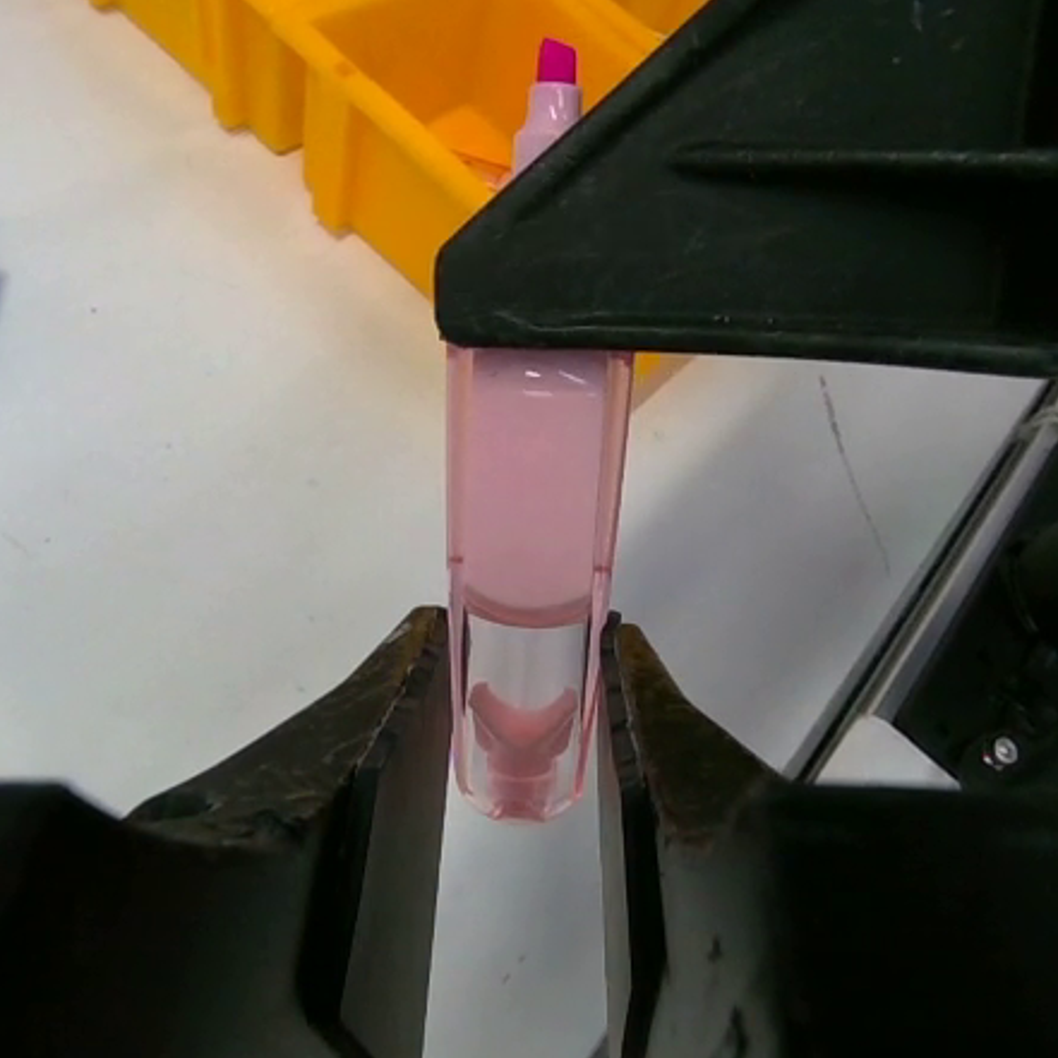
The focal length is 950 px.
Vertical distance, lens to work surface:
12.2 inches
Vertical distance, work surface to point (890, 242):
9.3 inches
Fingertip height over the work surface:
6.8 inches
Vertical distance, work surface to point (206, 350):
0.0 inches
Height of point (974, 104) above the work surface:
9.8 inches
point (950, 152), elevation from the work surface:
9.7 inches
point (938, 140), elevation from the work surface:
9.6 inches
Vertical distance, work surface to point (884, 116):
9.6 inches
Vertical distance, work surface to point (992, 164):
9.7 inches
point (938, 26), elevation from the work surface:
9.9 inches
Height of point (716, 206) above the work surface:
9.1 inches
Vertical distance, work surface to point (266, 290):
0.0 inches
